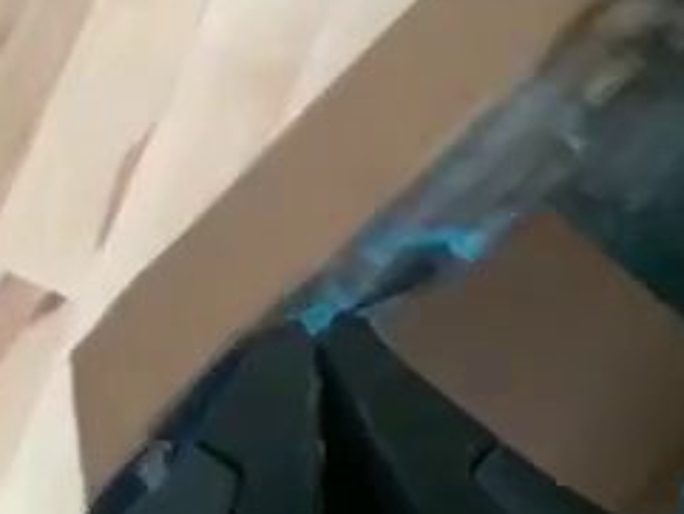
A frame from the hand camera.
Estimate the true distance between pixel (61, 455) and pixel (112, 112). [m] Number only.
0.125
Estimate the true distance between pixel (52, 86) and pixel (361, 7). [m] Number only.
0.120
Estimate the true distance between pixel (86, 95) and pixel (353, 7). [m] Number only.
0.104
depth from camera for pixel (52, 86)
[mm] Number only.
336
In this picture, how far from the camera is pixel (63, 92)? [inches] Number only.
13.2
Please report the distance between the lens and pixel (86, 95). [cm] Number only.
33.4
